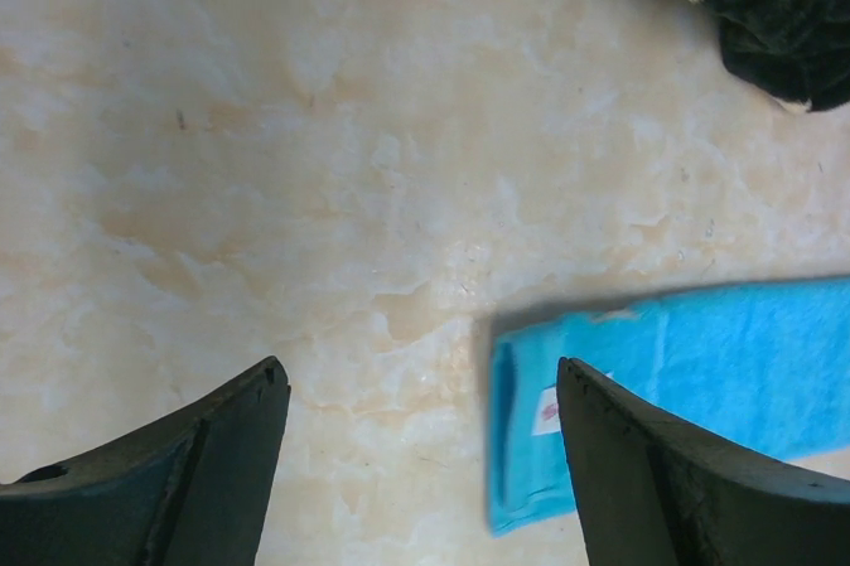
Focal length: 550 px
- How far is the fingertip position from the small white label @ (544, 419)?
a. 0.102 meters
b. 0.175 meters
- b
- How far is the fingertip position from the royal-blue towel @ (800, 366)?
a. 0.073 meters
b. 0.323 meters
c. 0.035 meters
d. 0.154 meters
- b
